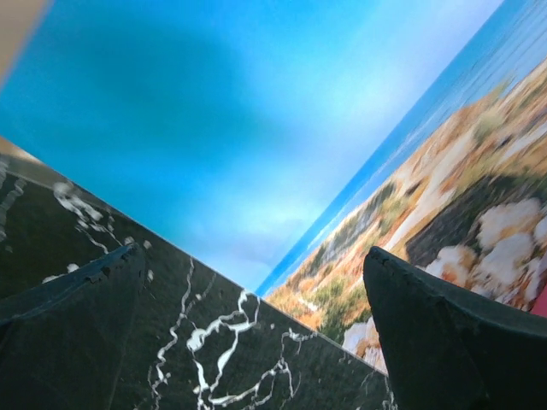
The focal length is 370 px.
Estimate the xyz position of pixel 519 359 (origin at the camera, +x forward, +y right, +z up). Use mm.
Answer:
(63, 42, -26)

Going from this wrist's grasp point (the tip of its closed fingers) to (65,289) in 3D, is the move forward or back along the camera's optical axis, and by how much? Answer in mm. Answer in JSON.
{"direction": "back", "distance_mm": 56}

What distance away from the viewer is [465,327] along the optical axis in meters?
0.079

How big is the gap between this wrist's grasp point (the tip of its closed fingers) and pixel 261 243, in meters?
0.101

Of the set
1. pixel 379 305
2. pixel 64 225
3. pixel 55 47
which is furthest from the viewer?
pixel 64 225

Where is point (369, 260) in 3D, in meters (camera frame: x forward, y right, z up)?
(0.147, 0.038, -0.022)

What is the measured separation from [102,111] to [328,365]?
25.0cm

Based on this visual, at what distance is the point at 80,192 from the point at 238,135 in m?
0.105

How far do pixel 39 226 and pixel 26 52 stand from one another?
0.341ft

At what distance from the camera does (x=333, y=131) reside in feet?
0.751

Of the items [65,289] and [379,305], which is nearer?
[65,289]

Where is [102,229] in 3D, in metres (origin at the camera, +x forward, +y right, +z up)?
(0.235, -0.111, -0.016)

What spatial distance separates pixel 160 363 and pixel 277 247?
13.1 cm

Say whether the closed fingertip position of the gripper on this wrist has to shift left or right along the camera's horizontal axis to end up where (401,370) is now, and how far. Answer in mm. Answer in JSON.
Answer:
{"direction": "right", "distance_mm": 47}

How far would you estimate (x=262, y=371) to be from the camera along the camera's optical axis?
0.962 feet

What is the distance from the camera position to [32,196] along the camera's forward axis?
22.2 cm

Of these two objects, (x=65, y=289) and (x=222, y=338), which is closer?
(x=65, y=289)

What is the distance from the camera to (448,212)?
0.259 meters

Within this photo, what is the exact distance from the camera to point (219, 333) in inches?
10.83

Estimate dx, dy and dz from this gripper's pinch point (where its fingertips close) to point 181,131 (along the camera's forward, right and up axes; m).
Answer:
(0.069, -0.046, 0.063)

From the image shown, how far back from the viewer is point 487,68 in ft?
0.748

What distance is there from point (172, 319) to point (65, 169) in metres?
0.127

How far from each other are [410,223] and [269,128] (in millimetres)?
118

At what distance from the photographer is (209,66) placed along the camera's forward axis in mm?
208

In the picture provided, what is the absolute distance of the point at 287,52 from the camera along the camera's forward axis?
0.690 ft

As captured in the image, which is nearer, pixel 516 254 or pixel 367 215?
pixel 367 215

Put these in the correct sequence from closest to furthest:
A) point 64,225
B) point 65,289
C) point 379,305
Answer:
point 65,289 → point 379,305 → point 64,225
